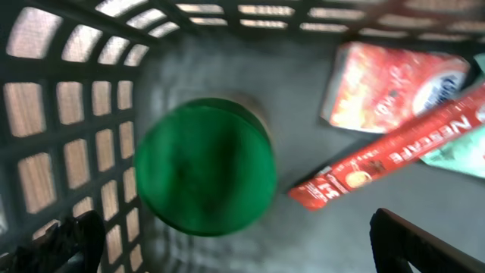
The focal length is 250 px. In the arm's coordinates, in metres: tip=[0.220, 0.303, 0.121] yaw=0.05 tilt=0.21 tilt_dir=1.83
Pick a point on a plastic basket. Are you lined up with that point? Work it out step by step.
Plastic basket: at (107, 61)
Spot straight below the gripper: (243, 196)
Offset right in the picture ≈ -0.083 m
Offset up in the picture ≈ 0.063 m
Picture right, in the arm's axes = (cos(yaw), sin(yaw)) = (cos(0.05), sin(0.05)) = (0.999, 0.050)
Picture up, in the arm's axes = (-sin(yaw), cos(yaw)) = (-0.050, 0.999)
Move = offset right * picture right + offset up * picture up = -0.083 * (0.999, 0.050) + 0.063 * (-0.050, 0.999) = (-0.086, 0.059) m
Goal = tip + move = (0.220, 0.303) + (-0.086, 0.059) = (0.134, 0.362) m
Length of the move = sqrt((-0.086)^2 + 0.059^2) = 0.104 m
Lined up (within 0.02 m)? 0.104 >= 0.02, so no
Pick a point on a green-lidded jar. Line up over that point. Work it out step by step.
Green-lidded jar: at (204, 160)
Spot straight below the gripper: (243, 196)
Offset right in the picture ≈ -0.018 m
Offset up in the picture ≈ 0.017 m
Picture right, in the arm's axes = (cos(yaw), sin(yaw)) = (cos(0.05), sin(0.05)) = (0.999, 0.050)
Picture up, in the arm's axes = (-sin(yaw), cos(yaw)) = (-0.050, 0.999)
Move = offset right * picture right + offset up * picture up = -0.018 * (0.999, 0.050) + 0.017 * (-0.050, 0.999) = (-0.019, 0.016) m
Goal = tip + move = (0.220, 0.303) + (-0.019, 0.016) = (0.201, 0.319) m
Length of the move = sqrt((-0.019)^2 + 0.016^2) = 0.025 m
Lined up before moving (within 0.02 m)? 0.025 >= 0.02, so no
